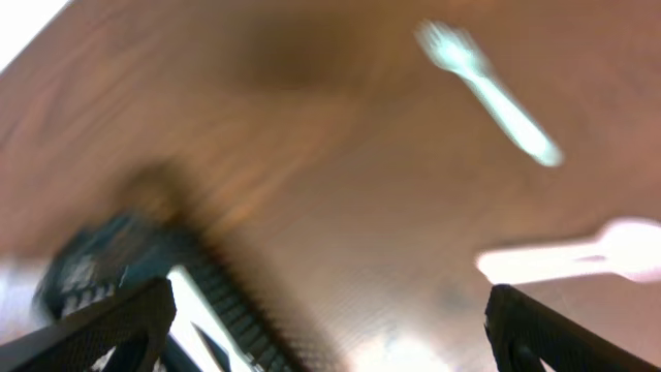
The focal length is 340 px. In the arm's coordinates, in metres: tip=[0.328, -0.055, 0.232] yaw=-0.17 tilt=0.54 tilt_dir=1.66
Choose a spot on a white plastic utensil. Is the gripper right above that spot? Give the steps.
White plastic utensil: at (450, 48)
Where the gripper would land: (365, 241)
Error right in the image ≈ 0.087 m
Error up in the image ≈ 0.193 m
Image right, in the arm's axes = (cos(yaw), sin(yaw)) = (cos(-0.17), sin(-0.17)) = (0.986, -0.169)
Image up, in the arm's axes = (-sin(yaw), cos(yaw)) = (0.169, 0.986)
Move = error right × image right + error up × image up = 0.087 × (0.986, -0.169) + 0.193 × (0.169, 0.986) = (0.118, 0.176) m
Target = tip + move = (0.328, -0.055) + (0.118, 0.176) = (0.446, 0.121) m
Length of the move = √(0.118² + 0.176²) = 0.212 m
Lined up (within 0.02 m)? 0.212 ≥ 0.02, so no
